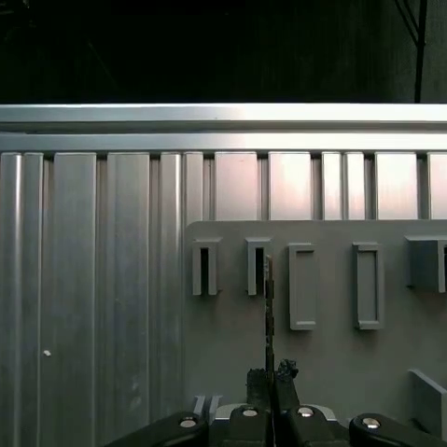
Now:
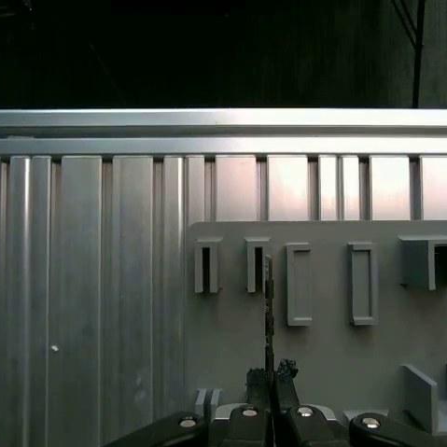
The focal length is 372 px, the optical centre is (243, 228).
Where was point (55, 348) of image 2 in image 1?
[47, 353]
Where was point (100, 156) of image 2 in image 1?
[94, 153]
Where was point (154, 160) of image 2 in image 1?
[151, 156]
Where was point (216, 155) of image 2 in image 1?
[215, 152]
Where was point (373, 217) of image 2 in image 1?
[379, 217]
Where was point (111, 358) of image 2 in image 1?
[106, 364]
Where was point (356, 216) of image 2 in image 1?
[361, 216]
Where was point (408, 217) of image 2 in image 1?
[415, 217]
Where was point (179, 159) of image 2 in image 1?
[177, 155]
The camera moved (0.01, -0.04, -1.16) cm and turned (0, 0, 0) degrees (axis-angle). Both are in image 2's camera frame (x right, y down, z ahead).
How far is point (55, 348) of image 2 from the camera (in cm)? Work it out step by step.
Match in image 1: (47, 353)
Lens distortion: small
With the camera's turn undone = (47, 353) rotated by (0, 0, 0) degrees = (47, 353)
Shift in x = 47 − 55 = -8 px, too small to triangulate
Estimated depth ≈ 27.8 cm
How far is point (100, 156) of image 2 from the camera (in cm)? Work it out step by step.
Match in image 1: (94, 153)
Lens distortion: small
With the camera's turn undone = (94, 153) rotated by (0, 0, 0) degrees = (94, 153)
Shift in x = 94 − 100 = -6 px, too small to triangulate
Estimated depth ≈ 28.5 cm
